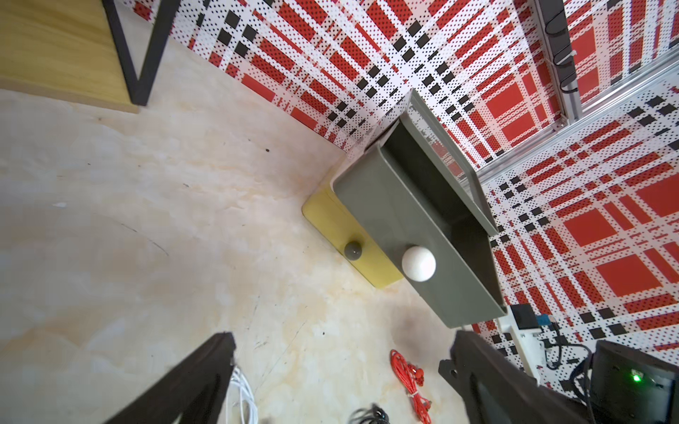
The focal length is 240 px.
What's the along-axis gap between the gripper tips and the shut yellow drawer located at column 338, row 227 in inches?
10.5 in
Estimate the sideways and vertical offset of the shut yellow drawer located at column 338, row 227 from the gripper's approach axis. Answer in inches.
0.3 in left and 4.3 in down
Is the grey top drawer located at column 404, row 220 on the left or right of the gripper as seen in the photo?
right
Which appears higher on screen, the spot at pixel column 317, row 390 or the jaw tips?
the jaw tips
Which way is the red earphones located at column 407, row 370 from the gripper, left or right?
right
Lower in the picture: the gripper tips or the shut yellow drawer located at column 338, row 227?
the gripper tips
